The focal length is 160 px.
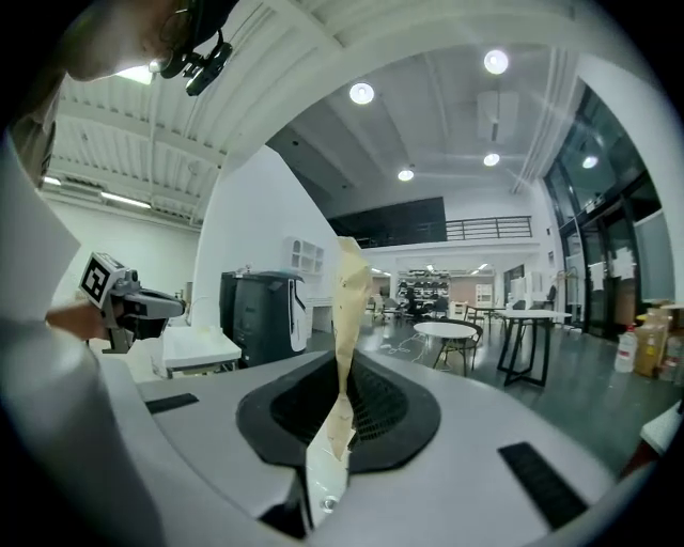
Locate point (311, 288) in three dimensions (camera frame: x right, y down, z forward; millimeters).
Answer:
(-744, 388, 3506)

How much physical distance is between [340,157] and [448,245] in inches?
216.06

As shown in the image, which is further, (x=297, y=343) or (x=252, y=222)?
(x=252, y=222)

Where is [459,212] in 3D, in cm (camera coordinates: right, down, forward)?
(436.7, -228.4, 521.4)

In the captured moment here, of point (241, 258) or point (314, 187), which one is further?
point (314, 187)

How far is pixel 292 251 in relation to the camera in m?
2.976

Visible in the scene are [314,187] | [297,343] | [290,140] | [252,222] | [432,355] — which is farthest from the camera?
[314,187]

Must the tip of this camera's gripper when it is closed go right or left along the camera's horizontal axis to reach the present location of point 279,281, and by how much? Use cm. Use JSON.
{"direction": "left", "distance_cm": 61.1}

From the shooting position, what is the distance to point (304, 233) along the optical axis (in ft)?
11.552

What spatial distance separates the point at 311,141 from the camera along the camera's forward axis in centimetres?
502.4

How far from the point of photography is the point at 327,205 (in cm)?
837.5

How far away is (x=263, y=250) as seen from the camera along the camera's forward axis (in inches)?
104.21

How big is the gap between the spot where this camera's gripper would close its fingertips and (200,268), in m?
1.720

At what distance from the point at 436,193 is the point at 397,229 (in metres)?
2.245

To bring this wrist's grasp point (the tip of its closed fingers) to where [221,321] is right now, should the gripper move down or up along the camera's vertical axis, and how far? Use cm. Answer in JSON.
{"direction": "down", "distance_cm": 51.8}

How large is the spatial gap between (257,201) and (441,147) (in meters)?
6.302

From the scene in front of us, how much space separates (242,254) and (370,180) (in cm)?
698.7

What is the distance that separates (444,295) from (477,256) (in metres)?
1.946

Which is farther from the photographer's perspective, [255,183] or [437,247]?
[437,247]

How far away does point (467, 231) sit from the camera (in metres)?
5.022

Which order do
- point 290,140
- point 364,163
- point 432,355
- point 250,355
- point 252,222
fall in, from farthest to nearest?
point 364,163, point 290,140, point 252,222, point 432,355, point 250,355

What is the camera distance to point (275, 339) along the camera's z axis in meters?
1.367

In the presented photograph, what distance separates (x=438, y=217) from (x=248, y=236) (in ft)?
24.062

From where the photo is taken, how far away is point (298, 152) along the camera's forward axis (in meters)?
5.387

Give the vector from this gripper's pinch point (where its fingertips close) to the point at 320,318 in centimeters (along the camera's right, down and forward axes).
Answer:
(-55.7, 101.7, 341.4)

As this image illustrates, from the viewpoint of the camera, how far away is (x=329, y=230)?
14.295ft

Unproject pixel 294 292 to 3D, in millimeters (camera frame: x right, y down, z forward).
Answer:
(-525, 215, 1615)
